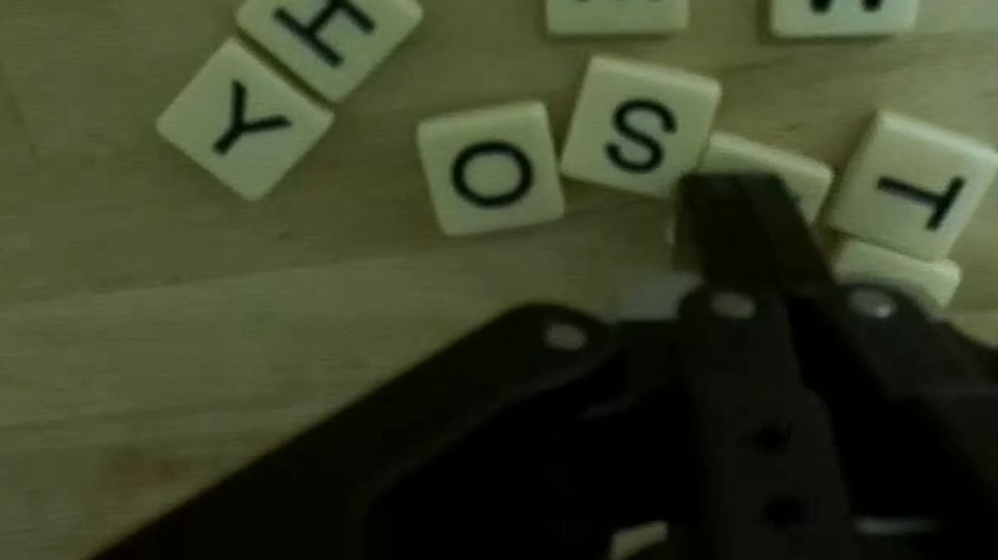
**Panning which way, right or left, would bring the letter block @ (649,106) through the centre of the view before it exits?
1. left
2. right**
2.

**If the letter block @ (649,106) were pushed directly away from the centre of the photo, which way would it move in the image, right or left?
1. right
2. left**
1.

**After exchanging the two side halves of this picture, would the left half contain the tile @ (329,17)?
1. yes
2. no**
2.

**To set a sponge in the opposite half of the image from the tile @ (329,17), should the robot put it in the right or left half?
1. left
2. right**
2.

